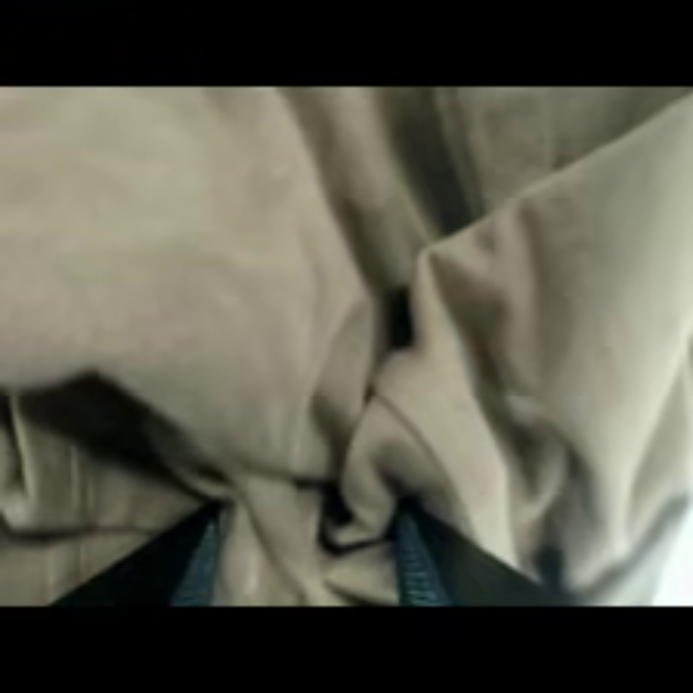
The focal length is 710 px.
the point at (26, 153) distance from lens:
18.5 centimetres
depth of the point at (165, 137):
18.9 centimetres
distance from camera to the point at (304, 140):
19.0 centimetres
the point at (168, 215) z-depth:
19.5 centimetres
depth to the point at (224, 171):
19.4 centimetres
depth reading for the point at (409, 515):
18.4 centimetres
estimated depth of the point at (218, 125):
18.9 centimetres
